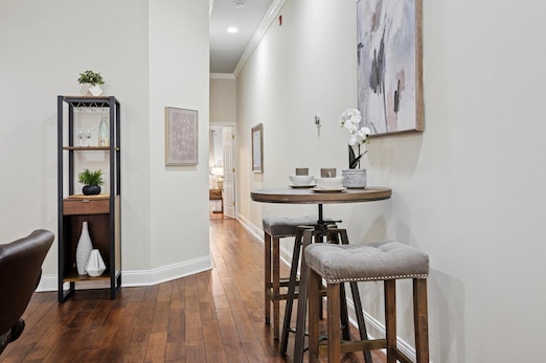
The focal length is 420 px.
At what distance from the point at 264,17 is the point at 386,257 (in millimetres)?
4552

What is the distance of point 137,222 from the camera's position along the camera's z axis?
4030 mm

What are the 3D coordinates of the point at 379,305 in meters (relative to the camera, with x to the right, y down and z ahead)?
(0.65, 0.76, 2.57)

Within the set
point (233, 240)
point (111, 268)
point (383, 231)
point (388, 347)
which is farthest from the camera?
point (233, 240)

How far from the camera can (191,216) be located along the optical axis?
4442 mm

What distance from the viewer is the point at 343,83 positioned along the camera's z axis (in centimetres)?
305

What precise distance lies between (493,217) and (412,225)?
589 millimetres

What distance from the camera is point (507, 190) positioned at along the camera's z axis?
155cm

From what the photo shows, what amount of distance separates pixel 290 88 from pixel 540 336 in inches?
140

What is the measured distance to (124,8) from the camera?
3.96m

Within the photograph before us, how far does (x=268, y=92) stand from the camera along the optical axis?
18.3 ft

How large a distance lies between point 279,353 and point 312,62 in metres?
2.49

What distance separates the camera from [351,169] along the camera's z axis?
2.34 meters

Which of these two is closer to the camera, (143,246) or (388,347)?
(388,347)

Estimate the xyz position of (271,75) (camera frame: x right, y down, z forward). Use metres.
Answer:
(-0.02, -1.37, 5.37)

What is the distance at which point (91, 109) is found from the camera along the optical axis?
152 inches

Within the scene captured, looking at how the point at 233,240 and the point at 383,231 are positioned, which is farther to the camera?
the point at 233,240

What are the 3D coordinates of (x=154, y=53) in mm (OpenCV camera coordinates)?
(-1165, -1252, 4037)

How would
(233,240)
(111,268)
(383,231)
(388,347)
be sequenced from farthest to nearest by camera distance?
(233,240)
(111,268)
(383,231)
(388,347)

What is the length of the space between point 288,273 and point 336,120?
1845 mm

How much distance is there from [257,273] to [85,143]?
2111 millimetres

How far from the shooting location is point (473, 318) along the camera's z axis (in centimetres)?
176
